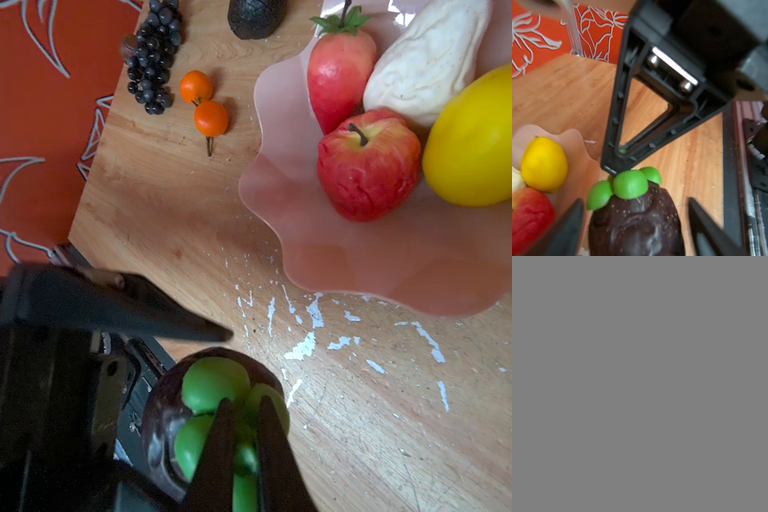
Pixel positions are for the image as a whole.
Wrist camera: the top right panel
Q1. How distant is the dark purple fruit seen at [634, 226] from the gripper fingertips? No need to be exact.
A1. Approximately 0.02 metres.

